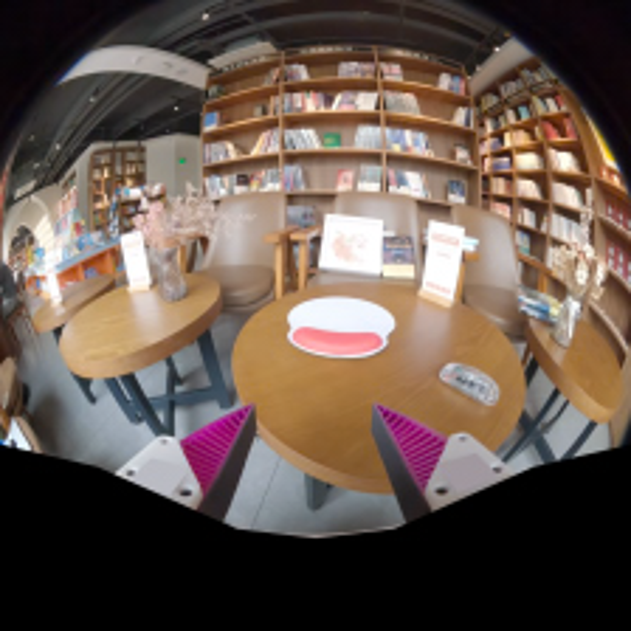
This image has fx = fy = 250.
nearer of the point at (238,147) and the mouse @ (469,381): The mouse @ (469,381).
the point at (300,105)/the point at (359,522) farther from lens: The point at (300,105).
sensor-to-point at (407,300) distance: 25.6 inches.
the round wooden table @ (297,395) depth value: 13.7 inches.
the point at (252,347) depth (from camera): 17.9 inches.
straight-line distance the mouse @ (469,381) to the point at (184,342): 22.8 inches.
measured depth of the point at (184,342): 20.0 inches.
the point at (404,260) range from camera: 43.9 inches.
